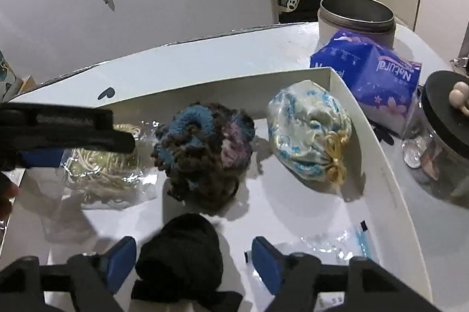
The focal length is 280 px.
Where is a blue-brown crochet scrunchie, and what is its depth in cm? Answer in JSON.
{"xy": [205, 153], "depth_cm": 20.9}
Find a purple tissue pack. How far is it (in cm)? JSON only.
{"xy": [374, 74], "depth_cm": 22.1}
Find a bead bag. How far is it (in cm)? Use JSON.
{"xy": [100, 171], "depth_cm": 24.8}
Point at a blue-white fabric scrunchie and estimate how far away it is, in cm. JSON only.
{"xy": [310, 134], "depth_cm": 20.5}
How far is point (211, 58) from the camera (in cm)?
37.2
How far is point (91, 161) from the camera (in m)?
0.252
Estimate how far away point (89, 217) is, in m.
0.261
